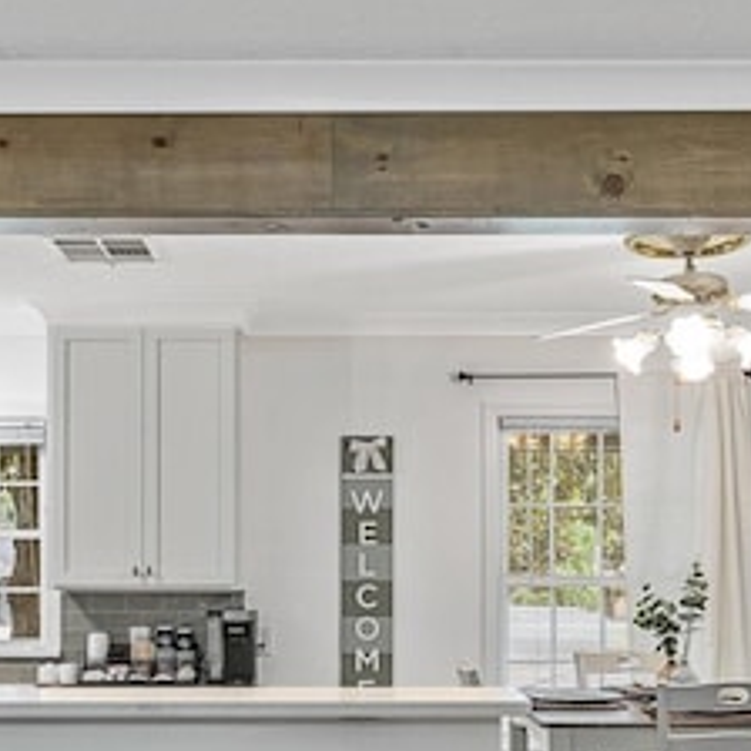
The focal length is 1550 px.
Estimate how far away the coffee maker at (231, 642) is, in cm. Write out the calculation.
Edge pixels: (231, 608), (231, 686)
Physical size ~ 32.0 cm
Apparent size = 686 - 608 = 78 px
Depth = focal length * physical size / apparent size = 1550 * 32.0 / 78 = 635.9 cm
